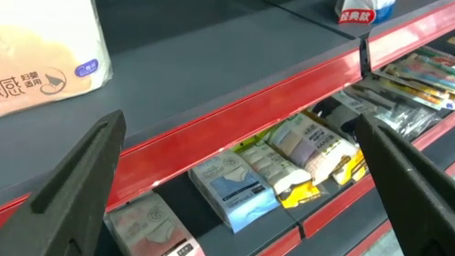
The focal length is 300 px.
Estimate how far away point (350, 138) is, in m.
0.708
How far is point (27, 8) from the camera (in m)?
0.231
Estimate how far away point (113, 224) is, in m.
0.631
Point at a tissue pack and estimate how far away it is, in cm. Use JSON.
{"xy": [237, 192], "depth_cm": 65.4}
